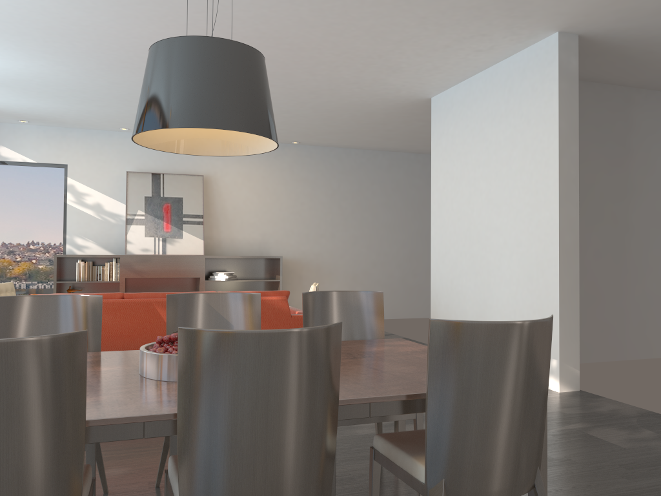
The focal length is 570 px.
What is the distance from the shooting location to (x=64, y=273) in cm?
876

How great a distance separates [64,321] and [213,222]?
275 inches

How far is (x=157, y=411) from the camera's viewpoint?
1.65m

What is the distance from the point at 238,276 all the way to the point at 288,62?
4.60 m

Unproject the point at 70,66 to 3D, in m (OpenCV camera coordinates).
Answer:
(-2.75, -1.86, 6.05)

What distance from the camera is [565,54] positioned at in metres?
5.04

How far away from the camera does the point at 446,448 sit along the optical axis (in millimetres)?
1795

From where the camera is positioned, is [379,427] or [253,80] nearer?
[253,80]

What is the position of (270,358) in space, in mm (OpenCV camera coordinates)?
(-158, 301, 1499)

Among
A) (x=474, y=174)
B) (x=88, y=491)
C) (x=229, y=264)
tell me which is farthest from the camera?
(x=229, y=264)

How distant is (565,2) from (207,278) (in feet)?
22.3

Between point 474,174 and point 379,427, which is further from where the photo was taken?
point 474,174

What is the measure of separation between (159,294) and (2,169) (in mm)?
5522

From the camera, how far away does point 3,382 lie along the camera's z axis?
1307 mm

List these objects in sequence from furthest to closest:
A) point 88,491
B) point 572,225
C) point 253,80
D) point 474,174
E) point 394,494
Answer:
point 474,174, point 572,225, point 394,494, point 253,80, point 88,491

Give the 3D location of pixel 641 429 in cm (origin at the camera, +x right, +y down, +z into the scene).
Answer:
(211, 127, 389)

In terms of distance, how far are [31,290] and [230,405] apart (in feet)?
27.8

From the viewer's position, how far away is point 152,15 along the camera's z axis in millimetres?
4751

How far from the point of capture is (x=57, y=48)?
217 inches

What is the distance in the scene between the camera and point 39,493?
139 centimetres

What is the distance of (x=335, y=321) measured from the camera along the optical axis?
3214mm

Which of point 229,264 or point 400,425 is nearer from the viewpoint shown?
point 400,425

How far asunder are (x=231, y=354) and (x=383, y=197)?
30.8 ft
